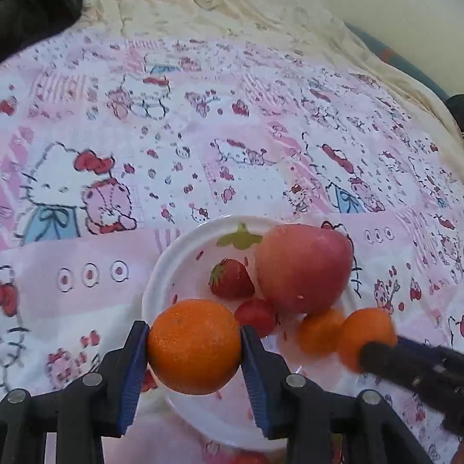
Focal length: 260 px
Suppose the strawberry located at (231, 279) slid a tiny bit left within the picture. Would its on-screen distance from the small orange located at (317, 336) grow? yes
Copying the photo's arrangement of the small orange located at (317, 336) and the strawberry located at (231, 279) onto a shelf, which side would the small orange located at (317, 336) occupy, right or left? right
